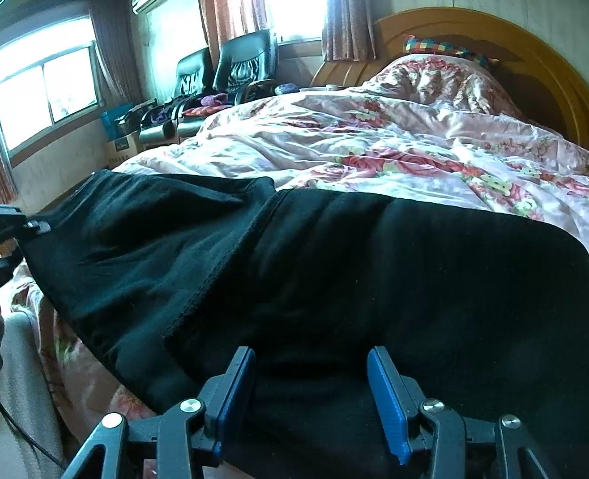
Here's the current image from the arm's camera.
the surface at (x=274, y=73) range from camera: 70.5 in
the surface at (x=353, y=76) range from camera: 62.8 in
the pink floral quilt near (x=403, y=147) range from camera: 16.6 in
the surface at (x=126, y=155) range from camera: 96.4 in
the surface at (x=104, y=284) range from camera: 8.4 in
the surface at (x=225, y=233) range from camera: 9.5 in
